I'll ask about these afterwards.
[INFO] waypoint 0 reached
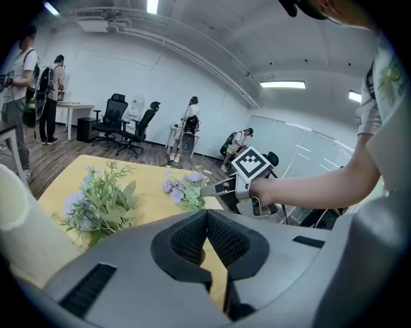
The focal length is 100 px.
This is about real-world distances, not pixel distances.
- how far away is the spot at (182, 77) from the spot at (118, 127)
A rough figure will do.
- 2.4m.
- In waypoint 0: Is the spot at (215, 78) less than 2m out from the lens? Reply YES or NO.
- NO.
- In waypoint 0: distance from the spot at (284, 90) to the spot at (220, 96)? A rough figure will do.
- 2.7m.
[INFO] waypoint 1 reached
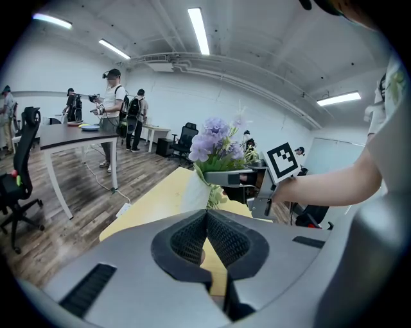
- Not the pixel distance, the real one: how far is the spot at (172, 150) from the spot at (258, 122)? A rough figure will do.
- 3.2m.
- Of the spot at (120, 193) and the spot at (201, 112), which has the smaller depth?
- The spot at (120, 193).
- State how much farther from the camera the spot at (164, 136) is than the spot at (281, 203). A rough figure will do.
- 1.3m.
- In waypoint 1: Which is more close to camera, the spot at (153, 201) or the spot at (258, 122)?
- The spot at (153, 201).
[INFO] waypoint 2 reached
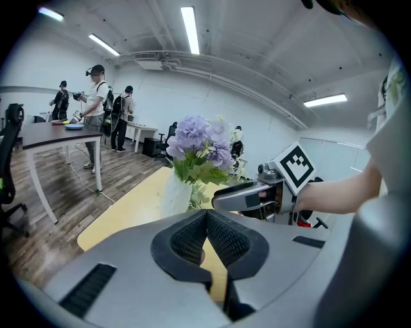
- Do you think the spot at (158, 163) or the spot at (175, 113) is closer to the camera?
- The spot at (158, 163).
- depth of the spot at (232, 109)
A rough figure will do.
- 3.2m.
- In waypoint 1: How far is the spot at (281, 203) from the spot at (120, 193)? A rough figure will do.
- 3.8m.
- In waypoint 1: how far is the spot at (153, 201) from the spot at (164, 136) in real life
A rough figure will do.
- 3.8m.
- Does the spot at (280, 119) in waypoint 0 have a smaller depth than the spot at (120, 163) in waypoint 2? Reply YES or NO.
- NO.
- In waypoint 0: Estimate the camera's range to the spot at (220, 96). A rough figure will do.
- 3.3m.
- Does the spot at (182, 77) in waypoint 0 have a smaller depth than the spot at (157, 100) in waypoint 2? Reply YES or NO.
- YES.
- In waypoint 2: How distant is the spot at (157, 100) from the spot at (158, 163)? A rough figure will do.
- 2.6m.
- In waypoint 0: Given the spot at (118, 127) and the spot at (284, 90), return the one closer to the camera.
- The spot at (118, 127).
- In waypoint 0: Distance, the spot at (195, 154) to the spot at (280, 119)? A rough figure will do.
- 3.6m.
